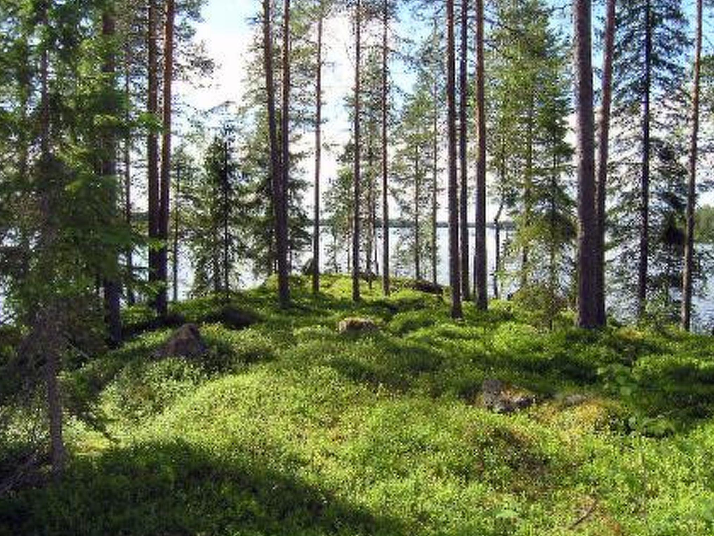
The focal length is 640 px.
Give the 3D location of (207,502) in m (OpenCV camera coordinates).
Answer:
(-2.08, 3.26, 8.88)

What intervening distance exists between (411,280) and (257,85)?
14357 mm

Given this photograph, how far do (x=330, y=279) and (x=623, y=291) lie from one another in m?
18.3

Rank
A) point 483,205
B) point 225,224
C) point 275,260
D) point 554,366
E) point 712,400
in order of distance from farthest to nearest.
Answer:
point 275,260
point 225,224
point 483,205
point 554,366
point 712,400

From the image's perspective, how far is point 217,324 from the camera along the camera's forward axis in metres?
20.3

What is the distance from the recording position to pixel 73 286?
879cm

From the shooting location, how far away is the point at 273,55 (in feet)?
101

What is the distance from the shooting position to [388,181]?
49.8m

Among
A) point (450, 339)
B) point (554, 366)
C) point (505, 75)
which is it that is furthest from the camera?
point (505, 75)

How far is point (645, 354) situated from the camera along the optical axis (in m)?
13.9

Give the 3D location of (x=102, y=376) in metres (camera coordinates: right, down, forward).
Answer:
(-6.21, 2.65, 15.58)

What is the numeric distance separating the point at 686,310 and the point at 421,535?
796 inches

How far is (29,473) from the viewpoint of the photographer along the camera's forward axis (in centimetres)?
959

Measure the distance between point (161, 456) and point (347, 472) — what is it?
2917mm

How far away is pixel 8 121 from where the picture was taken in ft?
30.6

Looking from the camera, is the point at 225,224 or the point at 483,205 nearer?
the point at 483,205

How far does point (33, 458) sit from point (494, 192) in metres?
33.6

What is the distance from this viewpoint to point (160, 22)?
2465 centimetres

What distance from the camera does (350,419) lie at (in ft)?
37.8

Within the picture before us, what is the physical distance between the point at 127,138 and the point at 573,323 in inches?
508

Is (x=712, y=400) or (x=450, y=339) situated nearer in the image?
(x=712, y=400)

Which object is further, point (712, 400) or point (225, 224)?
point (225, 224)

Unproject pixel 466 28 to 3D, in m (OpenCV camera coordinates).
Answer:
(3.78, -8.26, 22.05)
